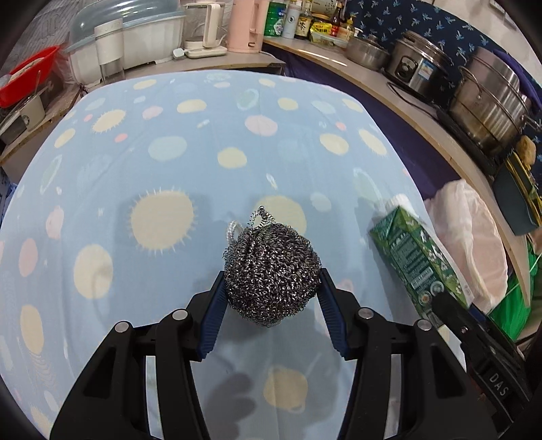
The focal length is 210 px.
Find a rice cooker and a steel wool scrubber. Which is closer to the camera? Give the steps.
Rice cooker: at (418, 72), depth ≈ 47.1 cm
Steel wool scrubber: at (271, 270), depth ≈ 9.6 cm
Comparison: 9.6 < 47.1
Closer to the camera: steel wool scrubber
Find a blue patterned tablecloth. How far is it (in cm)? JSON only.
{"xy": [169, 162], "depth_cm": 20.3}
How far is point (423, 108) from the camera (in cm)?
49.1
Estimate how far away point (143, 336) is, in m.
0.064
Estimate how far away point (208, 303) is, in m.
0.083
